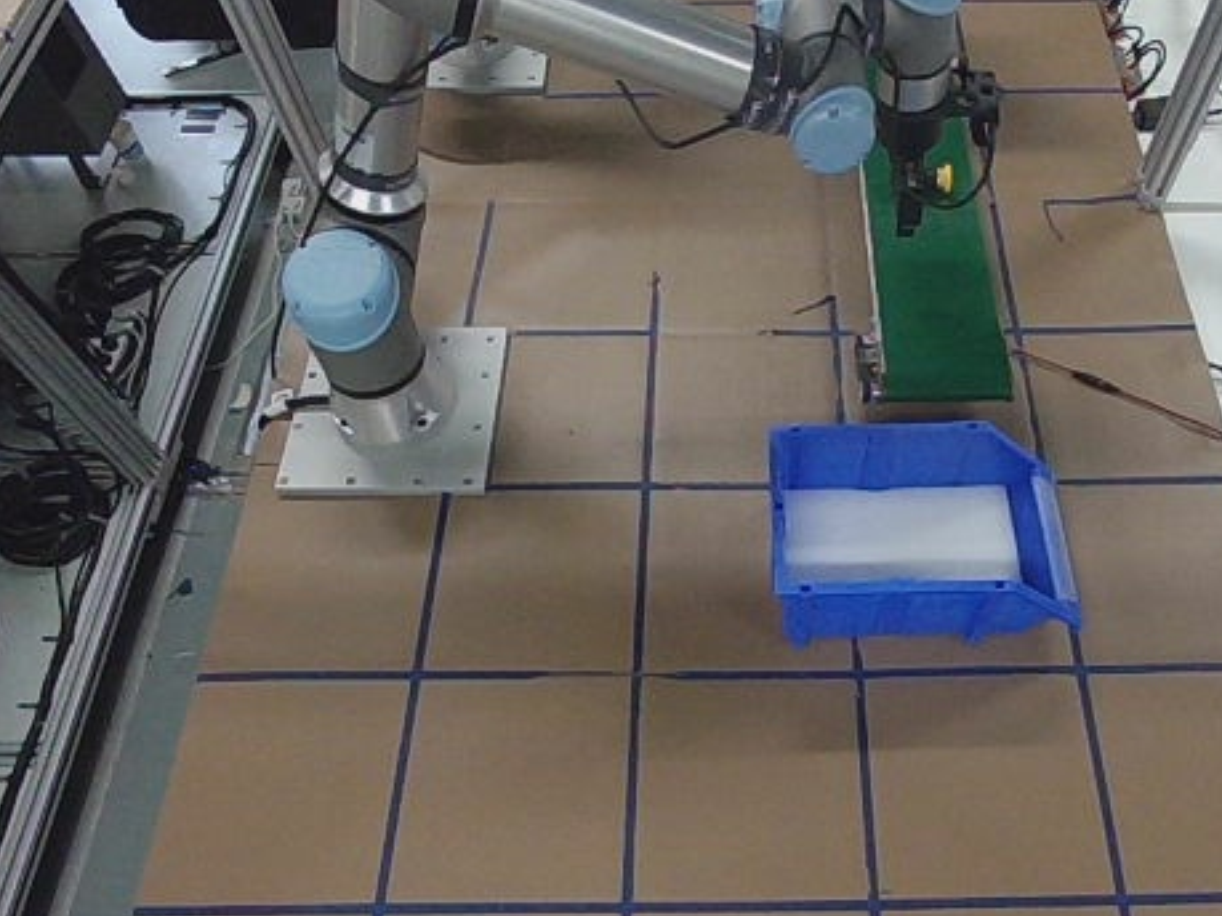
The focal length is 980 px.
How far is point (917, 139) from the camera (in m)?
1.05
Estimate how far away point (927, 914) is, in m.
0.94
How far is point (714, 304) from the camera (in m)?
1.32
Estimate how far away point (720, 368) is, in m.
1.27
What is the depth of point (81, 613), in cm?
182.8
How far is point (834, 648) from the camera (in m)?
1.08
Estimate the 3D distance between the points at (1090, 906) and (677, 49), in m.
0.86
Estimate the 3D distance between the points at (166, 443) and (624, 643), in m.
1.44
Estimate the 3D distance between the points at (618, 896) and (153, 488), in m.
1.53
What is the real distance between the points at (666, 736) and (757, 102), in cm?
61.9
